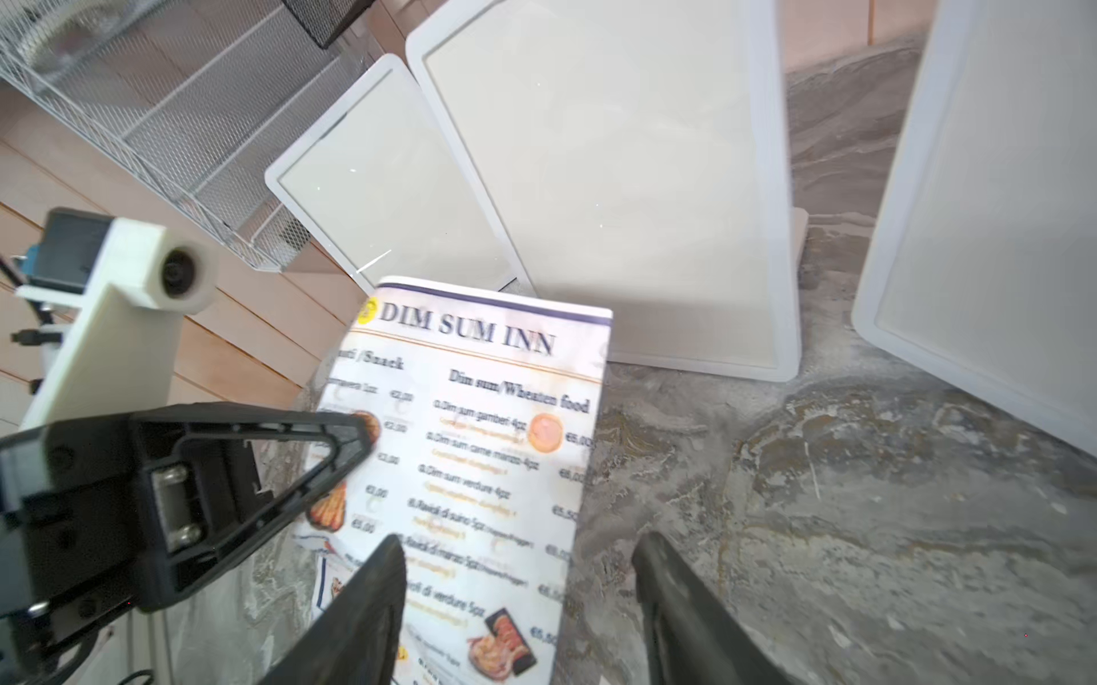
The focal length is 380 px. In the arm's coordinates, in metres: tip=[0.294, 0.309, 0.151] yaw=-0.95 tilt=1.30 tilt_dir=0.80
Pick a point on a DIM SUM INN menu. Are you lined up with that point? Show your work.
DIM SUM INN menu: at (466, 372)
Spot straight below the gripper: (694, 645)
Error right in the picture: about -0.033 m
Error up in the picture: about 0.073 m
Picture right, in the arm's axes = (cos(yaw), sin(yaw)) = (cos(-0.95), sin(-0.95)) = (0.582, -0.813)
Picture up, in the arm's axes = (-sin(yaw), cos(yaw)) = (0.813, 0.582)
Move = error right * picture right + error up * picture up = -0.033 * (0.582, -0.813) + 0.073 * (0.813, 0.582) = (0.040, 0.069) m
Target = tip + move = (0.294, 0.309) + (0.040, 0.069) = (0.334, 0.378) m
Distance to move = sqrt(0.040^2 + 0.069^2) = 0.080 m
Lined up (within 0.02 m)? 0.080 >= 0.02, so no
